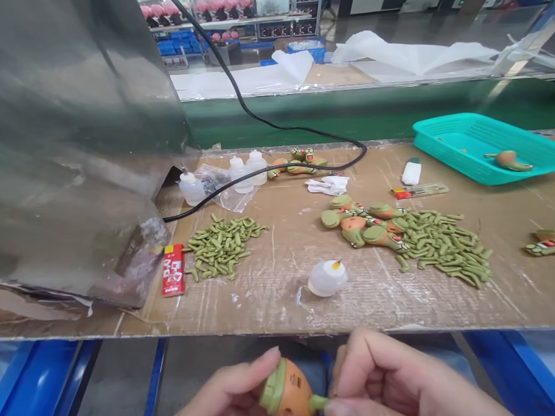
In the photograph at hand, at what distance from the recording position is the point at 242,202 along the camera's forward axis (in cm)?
38.7

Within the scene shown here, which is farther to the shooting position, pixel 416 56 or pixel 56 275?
pixel 416 56

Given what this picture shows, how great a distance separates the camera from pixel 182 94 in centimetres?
76.2

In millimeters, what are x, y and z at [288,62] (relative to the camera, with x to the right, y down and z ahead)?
(42, -724, 791)

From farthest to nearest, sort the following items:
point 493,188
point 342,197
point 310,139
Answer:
point 310,139 > point 493,188 > point 342,197

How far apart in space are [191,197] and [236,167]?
0.336ft

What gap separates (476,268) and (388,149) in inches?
12.40

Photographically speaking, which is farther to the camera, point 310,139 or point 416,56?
point 416,56

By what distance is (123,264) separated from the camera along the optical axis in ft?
0.78

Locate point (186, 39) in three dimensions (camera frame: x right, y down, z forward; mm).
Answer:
(-1745, -4317, 3815)

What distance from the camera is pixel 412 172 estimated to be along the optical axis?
1.423 ft

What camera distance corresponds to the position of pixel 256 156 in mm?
363

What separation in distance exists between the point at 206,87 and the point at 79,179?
2.814ft

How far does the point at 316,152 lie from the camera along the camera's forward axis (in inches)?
19.11

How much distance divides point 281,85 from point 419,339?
0.94 m

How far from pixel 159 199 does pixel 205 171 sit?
111 millimetres

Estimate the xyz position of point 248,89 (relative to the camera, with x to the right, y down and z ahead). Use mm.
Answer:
(-103, -553, 745)

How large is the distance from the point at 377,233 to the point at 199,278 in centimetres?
24.9

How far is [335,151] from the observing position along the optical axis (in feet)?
1.59

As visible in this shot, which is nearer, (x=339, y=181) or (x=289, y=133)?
(x=339, y=181)

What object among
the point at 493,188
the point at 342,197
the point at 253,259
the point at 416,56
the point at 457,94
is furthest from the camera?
the point at 457,94

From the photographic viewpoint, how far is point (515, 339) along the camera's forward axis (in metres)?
0.36

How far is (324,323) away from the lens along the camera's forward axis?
0.883 feet
